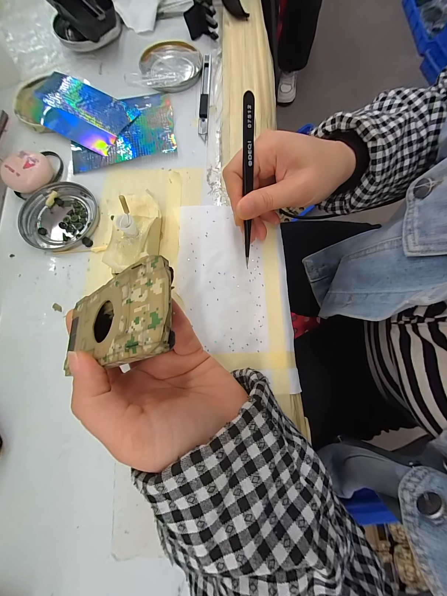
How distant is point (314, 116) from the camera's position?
4.450 feet

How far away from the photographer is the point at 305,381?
45.0 cm

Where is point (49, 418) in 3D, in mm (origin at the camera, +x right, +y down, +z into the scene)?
(-151, 105, 196)

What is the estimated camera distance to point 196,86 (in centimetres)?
29.0

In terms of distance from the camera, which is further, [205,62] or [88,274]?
[205,62]

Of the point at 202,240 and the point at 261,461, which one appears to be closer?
the point at 261,461

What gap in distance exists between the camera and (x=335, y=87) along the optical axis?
4.435 feet

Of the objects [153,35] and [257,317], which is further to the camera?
[153,35]

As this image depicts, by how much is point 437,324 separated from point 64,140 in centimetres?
42.2

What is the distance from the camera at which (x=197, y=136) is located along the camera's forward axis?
27.0 centimetres

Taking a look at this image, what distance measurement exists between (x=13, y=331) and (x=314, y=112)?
5.791 feet

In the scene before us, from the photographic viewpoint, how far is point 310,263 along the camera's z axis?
0.37 metres

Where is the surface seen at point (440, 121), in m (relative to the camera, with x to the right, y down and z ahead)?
(0.224, -0.182, 0.233)

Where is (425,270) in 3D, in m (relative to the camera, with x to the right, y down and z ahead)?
(0.174, -0.024, 0.195)

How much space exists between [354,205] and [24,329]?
1.147 ft

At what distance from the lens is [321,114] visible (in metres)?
1.36

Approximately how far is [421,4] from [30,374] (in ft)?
9.02

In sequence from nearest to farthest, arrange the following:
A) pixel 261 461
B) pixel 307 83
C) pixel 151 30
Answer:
pixel 261 461 < pixel 151 30 < pixel 307 83

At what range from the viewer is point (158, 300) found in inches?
4.11

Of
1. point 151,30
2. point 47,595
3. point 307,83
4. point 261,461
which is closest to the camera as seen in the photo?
point 261,461

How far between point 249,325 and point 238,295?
31 millimetres

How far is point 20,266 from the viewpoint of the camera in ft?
0.76

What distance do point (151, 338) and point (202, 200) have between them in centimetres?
19.5
